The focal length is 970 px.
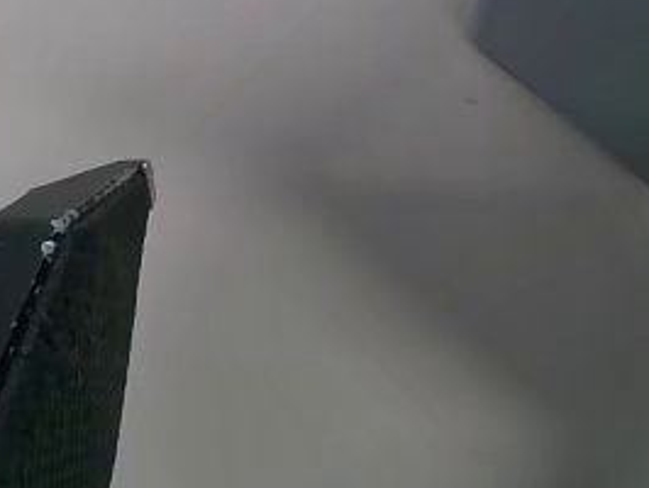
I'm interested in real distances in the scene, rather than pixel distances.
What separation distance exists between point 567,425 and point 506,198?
26mm

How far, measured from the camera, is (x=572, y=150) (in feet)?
0.37

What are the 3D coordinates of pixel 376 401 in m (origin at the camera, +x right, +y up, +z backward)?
(0.005, -0.016, -0.101)

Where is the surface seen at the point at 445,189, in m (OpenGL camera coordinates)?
(0.014, 0.006, -0.111)

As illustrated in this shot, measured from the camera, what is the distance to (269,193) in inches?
4.34

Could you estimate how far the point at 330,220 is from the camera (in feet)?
0.36

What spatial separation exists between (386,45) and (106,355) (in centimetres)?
5.8

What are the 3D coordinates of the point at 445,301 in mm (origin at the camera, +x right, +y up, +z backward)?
(13, -6, -106)

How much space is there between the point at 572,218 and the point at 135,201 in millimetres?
51

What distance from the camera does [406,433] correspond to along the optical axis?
0.10 m

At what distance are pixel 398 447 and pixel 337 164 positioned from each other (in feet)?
0.11

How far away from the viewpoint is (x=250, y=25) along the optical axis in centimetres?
11.8

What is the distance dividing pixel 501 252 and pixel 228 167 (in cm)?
3.2

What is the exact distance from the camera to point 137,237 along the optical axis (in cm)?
8.6

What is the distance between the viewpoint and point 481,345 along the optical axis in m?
0.10

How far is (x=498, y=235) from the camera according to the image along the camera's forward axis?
0.11m

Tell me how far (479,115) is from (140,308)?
46mm

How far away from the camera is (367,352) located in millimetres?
103
